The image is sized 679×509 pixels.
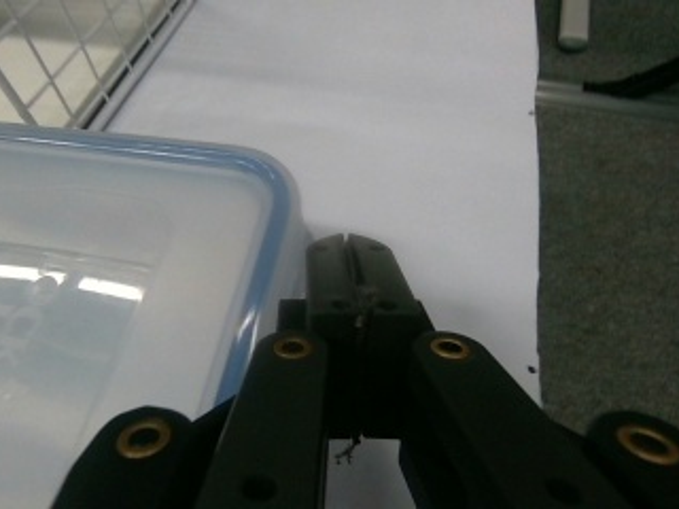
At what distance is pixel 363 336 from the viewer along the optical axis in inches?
3.15

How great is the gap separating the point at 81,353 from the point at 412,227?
13.4 centimetres

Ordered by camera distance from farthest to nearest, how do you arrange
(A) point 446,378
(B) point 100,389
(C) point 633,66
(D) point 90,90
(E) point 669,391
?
(C) point 633,66 > (E) point 669,391 > (D) point 90,90 > (B) point 100,389 > (A) point 446,378

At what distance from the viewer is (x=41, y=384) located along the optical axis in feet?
0.496

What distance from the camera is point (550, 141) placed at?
1.051 m

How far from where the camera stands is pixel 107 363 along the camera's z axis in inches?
6.13

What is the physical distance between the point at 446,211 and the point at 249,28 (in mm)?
165

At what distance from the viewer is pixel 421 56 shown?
250 millimetres

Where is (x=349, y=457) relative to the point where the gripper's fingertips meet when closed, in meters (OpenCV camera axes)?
(0.004, 0.054, 0.026)

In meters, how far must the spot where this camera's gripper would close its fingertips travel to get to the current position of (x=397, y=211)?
0.088

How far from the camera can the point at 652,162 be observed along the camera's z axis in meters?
1.018

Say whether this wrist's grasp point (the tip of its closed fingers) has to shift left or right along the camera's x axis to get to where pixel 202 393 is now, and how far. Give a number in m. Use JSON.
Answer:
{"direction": "left", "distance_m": 0.043}

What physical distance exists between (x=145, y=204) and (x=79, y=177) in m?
0.036

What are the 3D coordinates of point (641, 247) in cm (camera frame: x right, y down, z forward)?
(56.0, -1.4, 90.7)

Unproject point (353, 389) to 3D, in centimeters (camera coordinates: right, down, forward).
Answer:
(0.2, 2.3, 8.1)

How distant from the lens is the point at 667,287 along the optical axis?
86.5cm

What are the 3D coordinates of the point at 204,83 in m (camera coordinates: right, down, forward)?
(-0.071, -0.090, 0.237)

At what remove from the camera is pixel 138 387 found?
0.151m

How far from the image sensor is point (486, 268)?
18.0 centimetres

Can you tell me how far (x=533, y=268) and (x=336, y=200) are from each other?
3.20 inches

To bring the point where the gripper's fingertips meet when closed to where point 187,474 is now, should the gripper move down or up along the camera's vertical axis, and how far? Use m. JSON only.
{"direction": "down", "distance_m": 0.020}

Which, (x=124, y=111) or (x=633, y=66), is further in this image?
(x=633, y=66)

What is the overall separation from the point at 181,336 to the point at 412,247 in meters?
0.094

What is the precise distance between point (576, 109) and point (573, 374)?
2.102 ft

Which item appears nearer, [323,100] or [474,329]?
[474,329]

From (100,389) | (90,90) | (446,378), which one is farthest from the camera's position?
(90,90)

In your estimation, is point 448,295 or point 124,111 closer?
point 448,295
